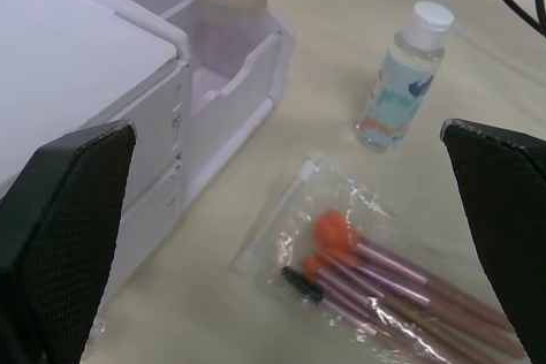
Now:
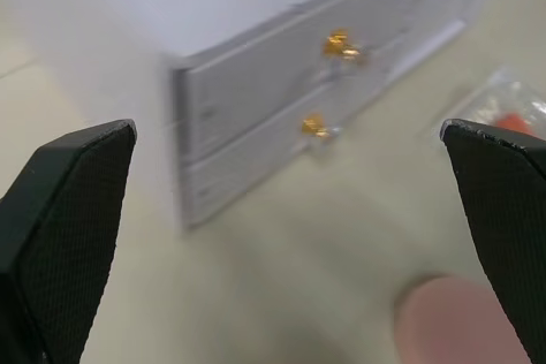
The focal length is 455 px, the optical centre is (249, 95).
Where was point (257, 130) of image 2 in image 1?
out of view
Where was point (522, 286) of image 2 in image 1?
on the gripper
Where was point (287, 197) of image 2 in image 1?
out of view
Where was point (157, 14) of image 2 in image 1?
out of view
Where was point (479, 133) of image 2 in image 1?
on the gripper
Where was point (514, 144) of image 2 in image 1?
on the gripper
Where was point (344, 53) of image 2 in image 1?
hidden
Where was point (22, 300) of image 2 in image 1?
on the gripper
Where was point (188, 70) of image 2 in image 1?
out of view
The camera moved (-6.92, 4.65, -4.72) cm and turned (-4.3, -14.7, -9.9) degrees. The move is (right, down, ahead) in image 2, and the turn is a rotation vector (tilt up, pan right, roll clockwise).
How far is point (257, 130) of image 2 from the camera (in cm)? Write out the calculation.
In image 1: out of view, so can't triangulate
Estimated depth ~ 19.4 cm
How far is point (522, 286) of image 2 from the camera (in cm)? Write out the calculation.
In image 1: it moves with the camera, so can't triangulate
Estimated depth ~ 7.3 cm
